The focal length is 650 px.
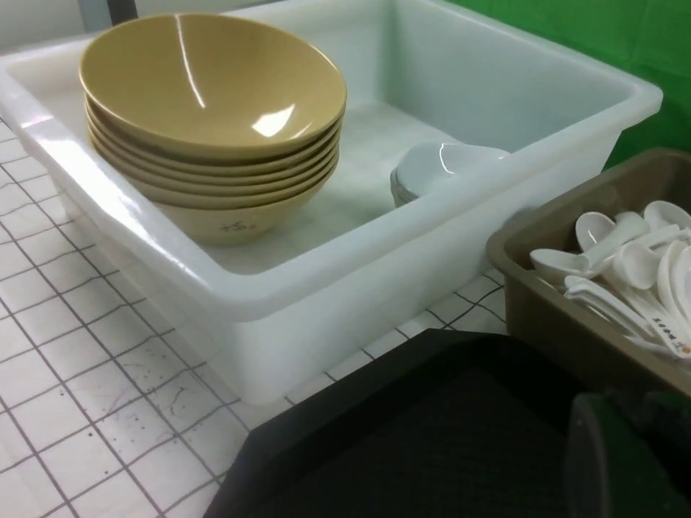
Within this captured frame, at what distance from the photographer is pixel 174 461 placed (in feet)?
1.517

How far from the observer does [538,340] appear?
0.535 meters

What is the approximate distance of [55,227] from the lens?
2.192 ft

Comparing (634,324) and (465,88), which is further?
(465,88)

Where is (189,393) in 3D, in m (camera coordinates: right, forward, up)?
(-0.119, 0.509, -0.103)

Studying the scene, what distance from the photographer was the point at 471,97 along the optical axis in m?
0.795

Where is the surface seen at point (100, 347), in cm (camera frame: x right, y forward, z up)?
(-19.8, 54.5, -7.2)

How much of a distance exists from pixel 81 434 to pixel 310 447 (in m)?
0.166

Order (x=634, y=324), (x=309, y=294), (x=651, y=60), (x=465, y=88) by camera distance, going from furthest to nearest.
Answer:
(x=465, y=88) > (x=651, y=60) > (x=634, y=324) > (x=309, y=294)

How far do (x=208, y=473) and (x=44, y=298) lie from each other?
9.47 inches

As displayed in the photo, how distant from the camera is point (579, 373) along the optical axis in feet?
1.683

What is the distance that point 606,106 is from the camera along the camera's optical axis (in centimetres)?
65.3

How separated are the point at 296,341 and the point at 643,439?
378 mm

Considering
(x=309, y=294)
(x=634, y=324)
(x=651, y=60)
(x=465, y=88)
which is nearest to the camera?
(x=309, y=294)

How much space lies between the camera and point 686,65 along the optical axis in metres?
0.627

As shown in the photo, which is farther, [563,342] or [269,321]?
[563,342]

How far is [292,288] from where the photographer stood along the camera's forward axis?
39.4 centimetres

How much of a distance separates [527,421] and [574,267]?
13.5 centimetres

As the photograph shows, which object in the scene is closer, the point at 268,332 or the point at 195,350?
the point at 268,332

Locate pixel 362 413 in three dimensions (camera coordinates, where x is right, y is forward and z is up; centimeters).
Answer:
(1.2, 47.4, -11.3)

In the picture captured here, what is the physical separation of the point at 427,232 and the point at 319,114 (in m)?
0.166

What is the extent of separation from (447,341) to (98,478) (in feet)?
0.888

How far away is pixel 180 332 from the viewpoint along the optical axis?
0.550 metres
